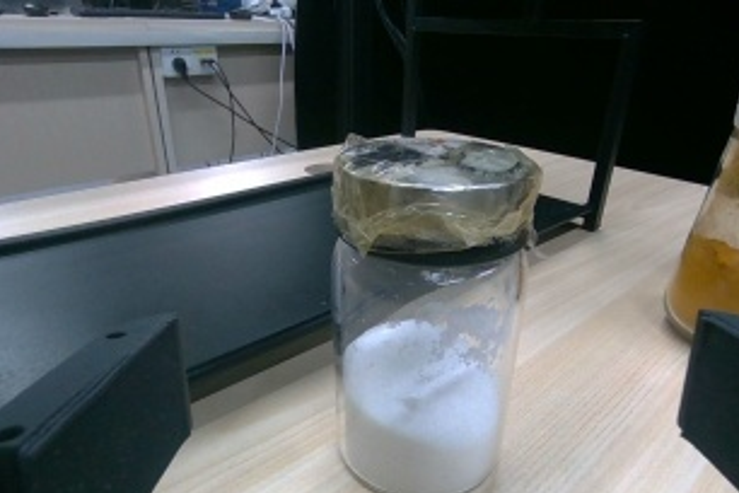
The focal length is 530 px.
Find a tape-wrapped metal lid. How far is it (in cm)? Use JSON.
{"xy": [431, 196], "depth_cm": 13.8}
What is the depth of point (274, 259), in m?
0.328
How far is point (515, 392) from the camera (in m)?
0.241
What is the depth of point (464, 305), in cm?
15.4
